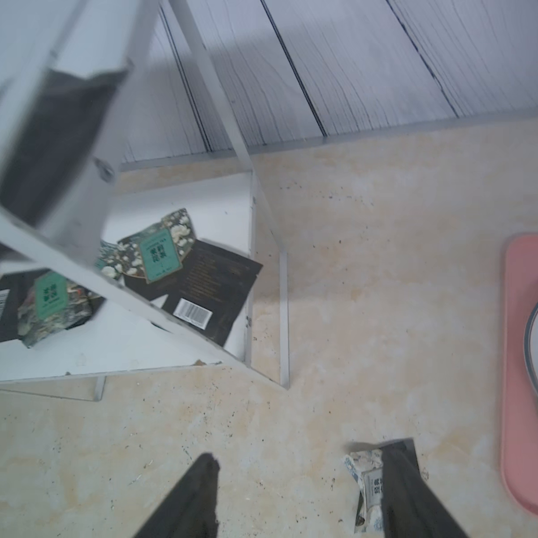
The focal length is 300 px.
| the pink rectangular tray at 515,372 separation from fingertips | 35.1 centimeters |
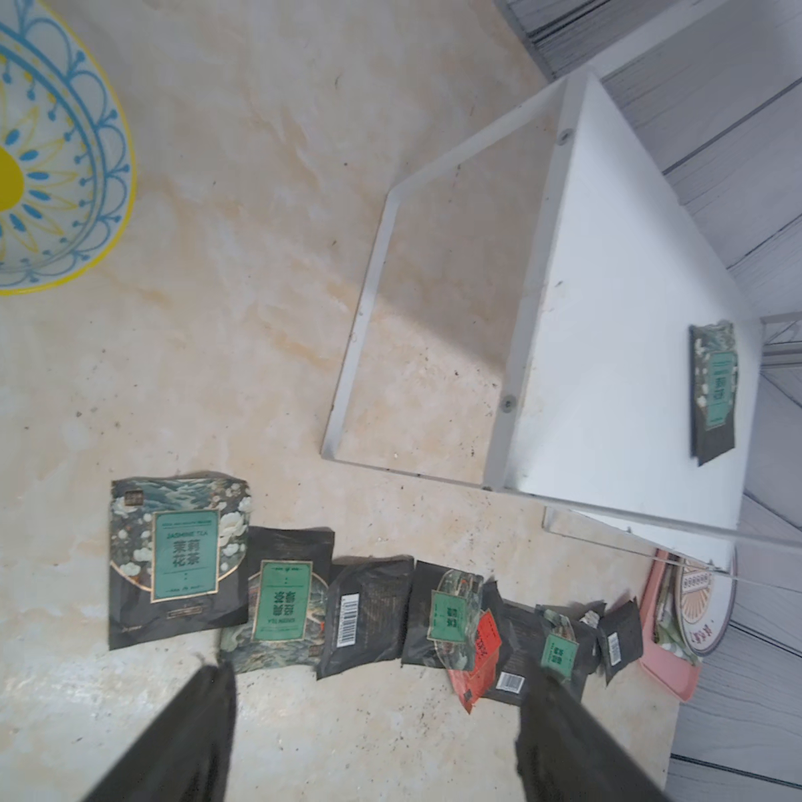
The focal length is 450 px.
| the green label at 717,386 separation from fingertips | 32.6 centimeters |
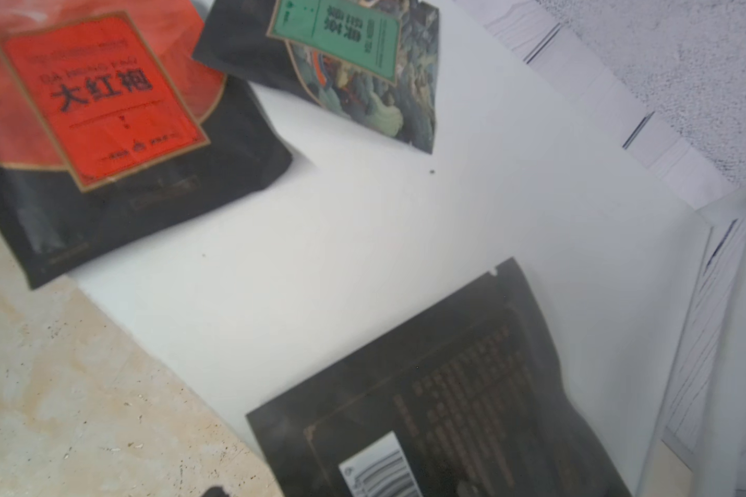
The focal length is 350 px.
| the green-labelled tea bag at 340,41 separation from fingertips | 14.7 centimeters |
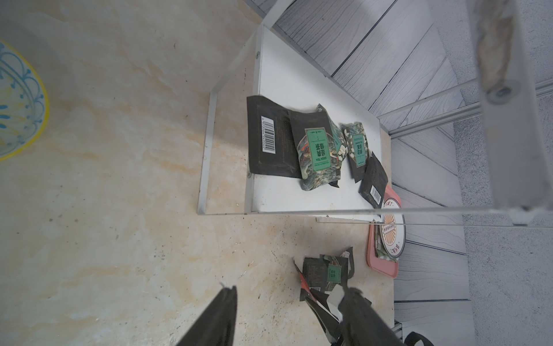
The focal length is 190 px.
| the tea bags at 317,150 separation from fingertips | 17.5 centimeters |
